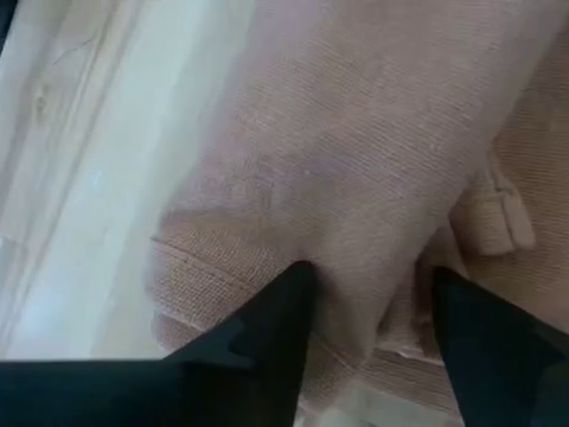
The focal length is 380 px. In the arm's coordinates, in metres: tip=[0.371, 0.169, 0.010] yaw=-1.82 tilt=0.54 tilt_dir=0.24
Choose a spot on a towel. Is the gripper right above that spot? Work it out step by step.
Towel: at (365, 256)
Where the gripper would land: (375, 280)
Error right in the picture ≈ 0.000 m
Error up in the picture ≈ 0.006 m
Picture right, in the arm's axes = (cos(yaw), sin(yaw)) = (cos(-1.82), sin(-1.82)) = (-0.247, -0.969)
Picture up, in the arm's axes = (-sin(yaw), cos(yaw)) = (0.969, -0.247)
Move = error right * picture right + error up * picture up = 0.000 * (-0.247, -0.969) + 0.006 * (0.969, -0.247) = (0.006, -0.001) m
Target = tip + move = (0.371, 0.169) + (0.006, -0.001) = (0.377, 0.168) m
Distance to move = sqrt(0.006^2 + (-0.001)^2) = 0.006 m
Lined up (within 0.02 m)? 0.006 < 0.02, so yes
